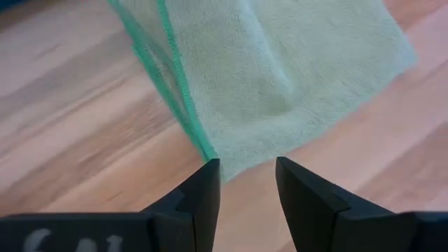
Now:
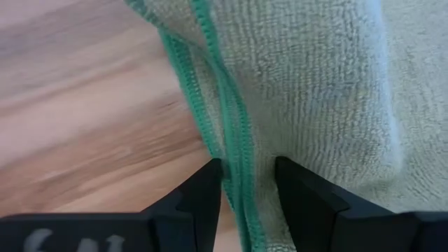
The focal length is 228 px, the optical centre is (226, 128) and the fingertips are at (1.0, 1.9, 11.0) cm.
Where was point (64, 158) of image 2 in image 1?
[91, 145]
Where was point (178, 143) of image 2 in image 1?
[162, 121]
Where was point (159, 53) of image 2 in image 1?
[140, 69]
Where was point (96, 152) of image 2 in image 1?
[111, 137]
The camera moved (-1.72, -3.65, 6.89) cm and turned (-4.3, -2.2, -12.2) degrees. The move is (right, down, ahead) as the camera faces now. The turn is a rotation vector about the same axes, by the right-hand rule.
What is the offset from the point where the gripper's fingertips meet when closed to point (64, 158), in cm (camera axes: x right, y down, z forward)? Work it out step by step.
Match in image 1: (91, 145)
Lens distortion: small
Corrected for the turn = (91, 145) rotated by (4.3, 2.2, 12.2) degrees = (104, 100)
Shift in y = 100 - 158 = -58 px
Pixels from centre = 100 - 128 = -28 px
Depth = (focal length · move down - pixels from centre · move ahead) / shift = (228 · (-3.65) - (-28) · 6.89) / (-58) = (-832.2 - (-192.92)) / (-58) = -639.28 / (-58) = 11.0 cm
Right of the camera = (x - centre x) · depth / focal length = (64 - 226) · 11.0 / 228 = -7.8 cm
Down from the camera = (y - centre y) · depth / focal length = (158 - 128) · 11.0 / 228 = 1.4 cm
Offset = (right, down, depth) - fingertips = (-7.8, 1.4, 11.0) - (1.0, 1.9, 11.0) = (-8.8, -0.5, 0.0) cm
Between the fingers? no
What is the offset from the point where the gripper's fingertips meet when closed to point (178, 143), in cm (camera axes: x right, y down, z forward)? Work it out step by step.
Match in image 1: (162, 121)
Lens distortion: small
Corrected for the turn = (162, 121) rotated by (4.3, 2.2, 12.2) degrees = (176, 92)
Shift in y = 92 - 143 = -51 px
Pixels from centre = 92 - 128 = -36 px
Depth = (focal length · move down - pixels from centre · move ahead) / shift = (228 · (-3.65) - (-36) · 6.89) / (-51) = (-832.2 - (-248.04)) / (-51) = -584.16 / (-51) = 11.5 cm
Right of the camera = (x - centre x) · depth / focal length = (178 - 226) · 11.5 / 228 = -2.4 cm
Down from the camera = (y - centre y) · depth / focal length = (143 - 128) · 11.5 / 228 = 0.8 cm
Offset = (right, down, depth) - fingertips = (-2.4, 0.8, 11.5) - (1.0, 1.9, 11.0) = (-3.4, -1.1, 0.5) cm
Between the fingers? maybe
